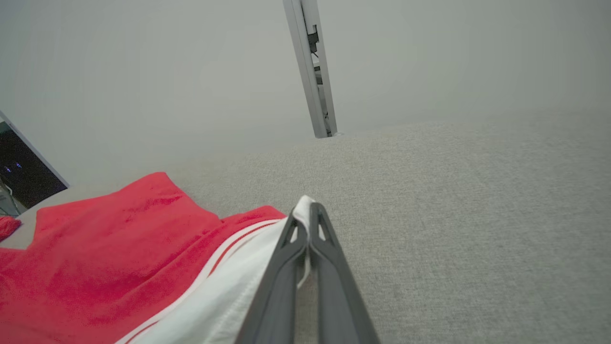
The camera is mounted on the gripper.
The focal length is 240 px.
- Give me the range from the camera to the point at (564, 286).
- 130 mm
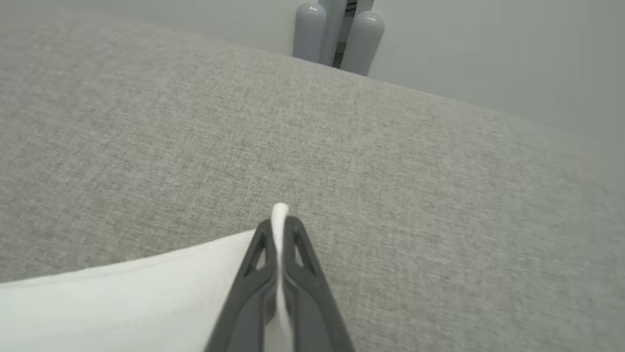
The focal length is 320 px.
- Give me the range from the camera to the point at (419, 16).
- 406 mm
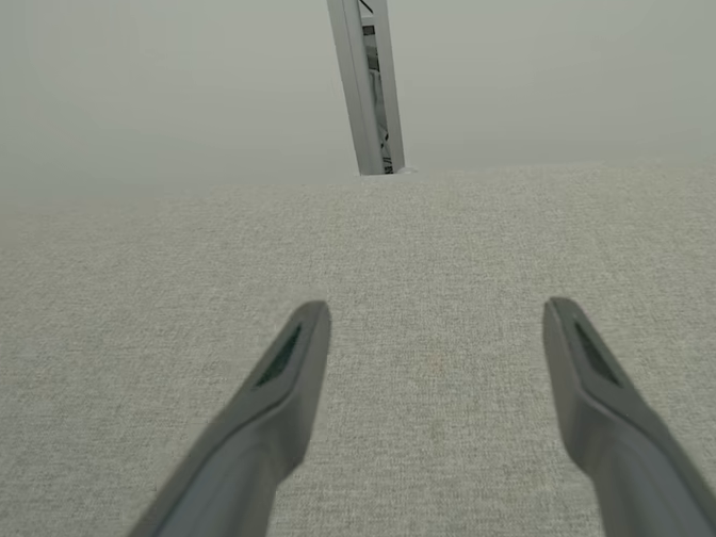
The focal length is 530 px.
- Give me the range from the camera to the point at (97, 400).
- 248 mm
